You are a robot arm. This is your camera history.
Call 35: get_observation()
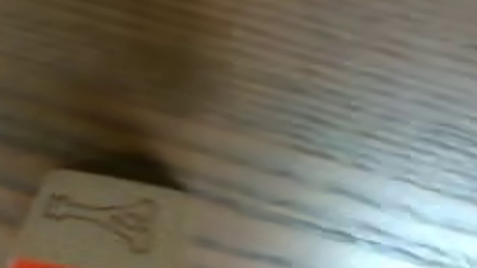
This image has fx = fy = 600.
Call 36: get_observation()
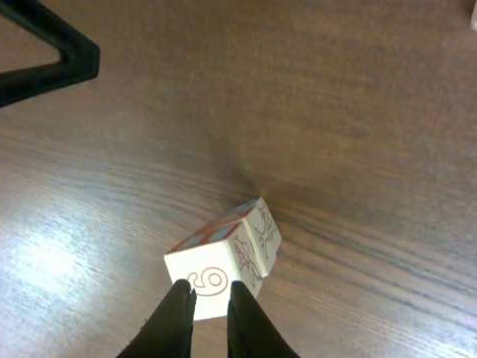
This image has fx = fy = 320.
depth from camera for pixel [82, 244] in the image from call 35 4.0in.
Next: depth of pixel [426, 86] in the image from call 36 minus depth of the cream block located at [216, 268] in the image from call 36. 2.3in.
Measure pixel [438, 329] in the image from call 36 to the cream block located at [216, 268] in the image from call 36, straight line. 6.0in.
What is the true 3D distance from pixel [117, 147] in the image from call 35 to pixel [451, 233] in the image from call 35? 2.8in.
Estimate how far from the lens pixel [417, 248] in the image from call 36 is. 7.6in.
